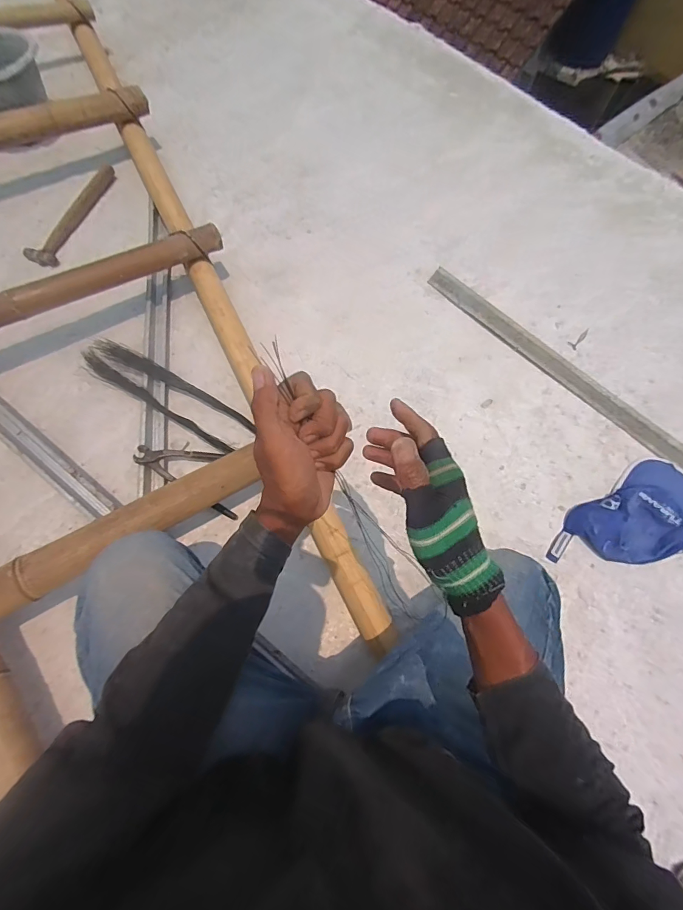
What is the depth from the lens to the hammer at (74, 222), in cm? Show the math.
Edges: (114, 170), (29, 261)
Physical size across the view ≈ 30.3 cm
Size in pixels = √((114 − 29)² + (261 − 170)²) = 125 px
Focal length ≈ 420 px
Depth = focal length × physical size ÷ size in pixels = 420 × 30.3 ÷ 125 = 101.8 cm
